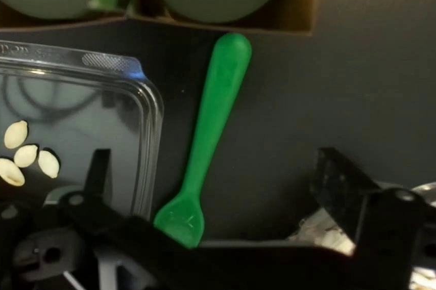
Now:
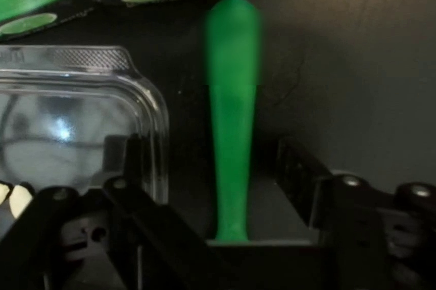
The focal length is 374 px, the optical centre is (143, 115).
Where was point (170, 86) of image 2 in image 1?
[167, 89]
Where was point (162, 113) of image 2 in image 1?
[160, 110]
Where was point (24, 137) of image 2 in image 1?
[53, 114]
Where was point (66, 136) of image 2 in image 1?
[85, 116]
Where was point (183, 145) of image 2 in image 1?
[171, 131]
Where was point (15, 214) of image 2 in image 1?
[43, 170]
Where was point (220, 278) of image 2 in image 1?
on the gripper
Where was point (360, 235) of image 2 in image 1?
on the gripper
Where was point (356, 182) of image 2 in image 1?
on the gripper
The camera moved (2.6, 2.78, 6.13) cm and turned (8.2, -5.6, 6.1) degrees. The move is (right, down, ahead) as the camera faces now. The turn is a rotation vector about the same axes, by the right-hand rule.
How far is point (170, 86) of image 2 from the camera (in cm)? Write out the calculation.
In image 1: (167, 89)
Lens distortion: small
Without the rotation = (167, 89) rotated by (-8.2, 5.6, -6.1) degrees = (204, 138)
Disparity in y = 138 − 86 = 52 px
Pixels from centre = 138 − 115 = 23 px
Depth = (focal length × move down − pixels from centre × move ahead) / disparity = (374 × 2.78 − 23 × 6.13) / 52 = (1039.72 − 140.99) / 52 = 898.73 / 52 = 17.3 cm
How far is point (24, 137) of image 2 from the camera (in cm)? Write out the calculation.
In image 1: (53, 114)
Lens distortion: small
Without the rotation = (53, 114) rotated by (-8.2, 5.6, -6.1) degrees = (93, 175)
Disparity in x = 93 − 24 = 69 px
Pixels from centre = 93 − 143 = -50 px
Depth = (focal length × move right − pixels from centre × move ahead) / disparity = (374 × 2.6 − (-50) × 6.13) / 69 = (972.4 − (-306.5)) / 69 = 1278.9 / 69 = 18.5 cm
